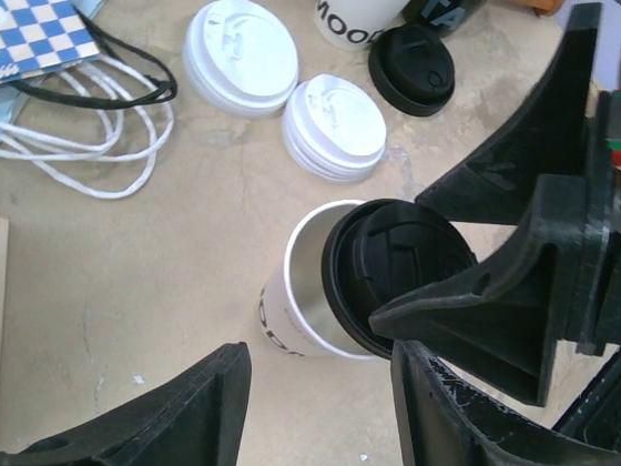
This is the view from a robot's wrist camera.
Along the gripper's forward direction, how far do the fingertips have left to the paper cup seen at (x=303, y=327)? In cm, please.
5.9 centimetres ahead.
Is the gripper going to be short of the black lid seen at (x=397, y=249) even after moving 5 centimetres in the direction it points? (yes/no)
Yes.
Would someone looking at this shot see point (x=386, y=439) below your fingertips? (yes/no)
Yes.
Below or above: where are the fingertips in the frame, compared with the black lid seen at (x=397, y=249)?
The fingertips appear below the black lid seen at (x=397, y=249) in the frame.
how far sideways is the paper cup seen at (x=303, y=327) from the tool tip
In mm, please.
About 14 millimetres left, I think.
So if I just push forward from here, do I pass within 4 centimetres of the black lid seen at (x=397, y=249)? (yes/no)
No.
